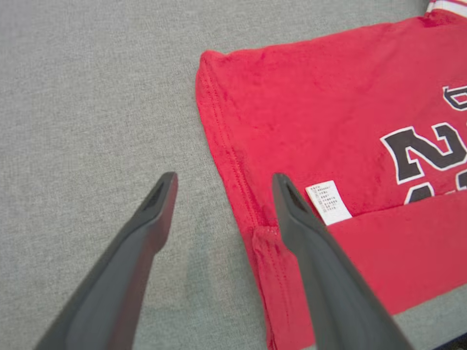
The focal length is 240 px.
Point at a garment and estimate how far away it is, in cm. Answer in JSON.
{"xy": [381, 107], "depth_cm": 21.1}
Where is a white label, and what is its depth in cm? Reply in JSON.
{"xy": [323, 192], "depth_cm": 18.6}
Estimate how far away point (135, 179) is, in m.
0.191
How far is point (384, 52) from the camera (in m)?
0.231
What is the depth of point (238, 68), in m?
0.214
